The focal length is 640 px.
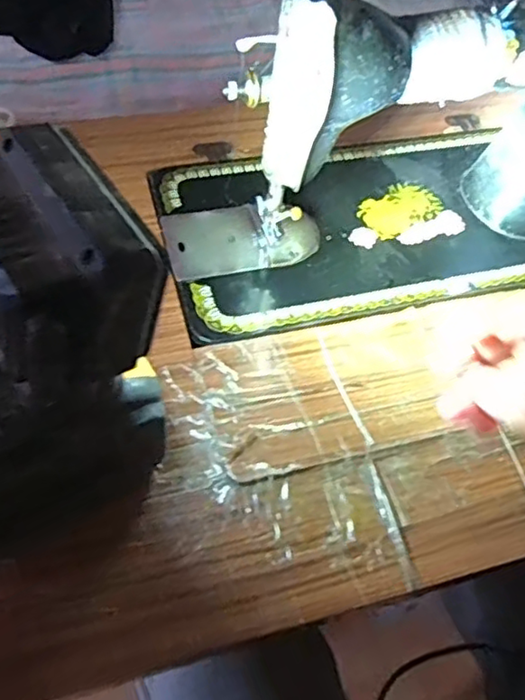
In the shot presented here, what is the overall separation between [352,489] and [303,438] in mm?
40

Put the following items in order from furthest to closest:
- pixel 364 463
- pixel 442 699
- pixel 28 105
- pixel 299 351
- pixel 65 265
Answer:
pixel 442 699
pixel 28 105
pixel 299 351
pixel 364 463
pixel 65 265

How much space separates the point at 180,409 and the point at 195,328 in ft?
0.209

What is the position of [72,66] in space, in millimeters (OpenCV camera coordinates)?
(-241, -359, 757)

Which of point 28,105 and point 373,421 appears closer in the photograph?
point 373,421

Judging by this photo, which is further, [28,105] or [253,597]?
[28,105]

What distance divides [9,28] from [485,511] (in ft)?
2.681

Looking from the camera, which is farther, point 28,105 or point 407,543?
point 28,105

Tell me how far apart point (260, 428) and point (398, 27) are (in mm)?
250

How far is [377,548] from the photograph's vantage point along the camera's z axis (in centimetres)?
36.3

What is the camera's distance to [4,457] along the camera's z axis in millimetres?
281

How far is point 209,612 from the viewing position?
1.112ft

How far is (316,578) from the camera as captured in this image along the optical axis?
0.352 metres

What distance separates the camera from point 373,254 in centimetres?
48.6

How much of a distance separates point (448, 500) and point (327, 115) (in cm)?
23.2

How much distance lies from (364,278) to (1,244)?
1.015ft

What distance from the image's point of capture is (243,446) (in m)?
0.386

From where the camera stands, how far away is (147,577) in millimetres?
344

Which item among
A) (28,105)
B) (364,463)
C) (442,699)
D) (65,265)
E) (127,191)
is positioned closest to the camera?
(65,265)

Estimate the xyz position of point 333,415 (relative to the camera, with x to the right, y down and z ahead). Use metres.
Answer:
(0.043, 0.039, 0.404)

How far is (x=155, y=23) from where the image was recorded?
83.5 cm

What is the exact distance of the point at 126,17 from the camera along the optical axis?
0.832 meters

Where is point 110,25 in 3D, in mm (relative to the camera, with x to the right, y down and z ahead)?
(-209, -444, 815)
